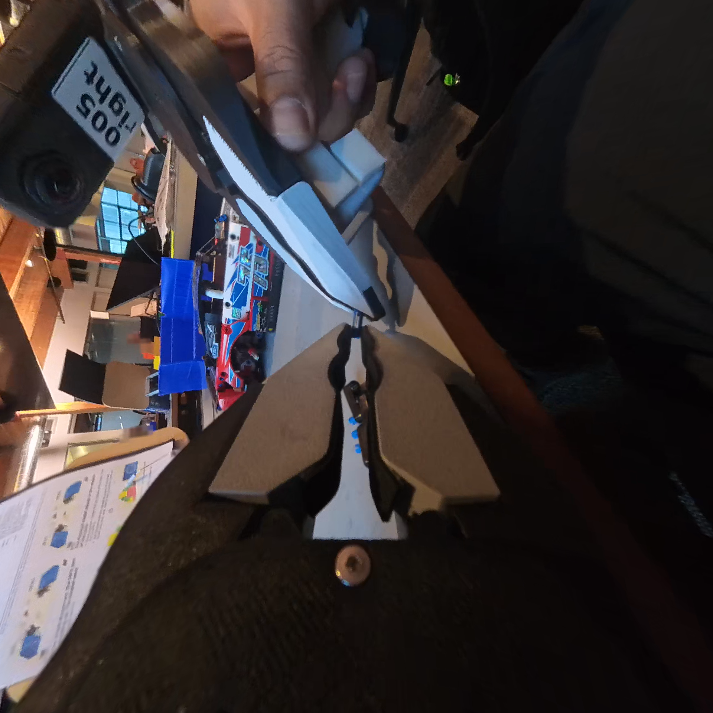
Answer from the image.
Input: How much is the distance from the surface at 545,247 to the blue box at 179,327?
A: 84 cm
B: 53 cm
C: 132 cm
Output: A
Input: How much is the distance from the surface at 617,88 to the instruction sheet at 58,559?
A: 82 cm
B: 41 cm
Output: A
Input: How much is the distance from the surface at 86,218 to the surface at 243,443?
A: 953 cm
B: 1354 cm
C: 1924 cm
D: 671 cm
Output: D
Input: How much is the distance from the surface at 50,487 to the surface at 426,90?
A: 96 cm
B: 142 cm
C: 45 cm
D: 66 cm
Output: B
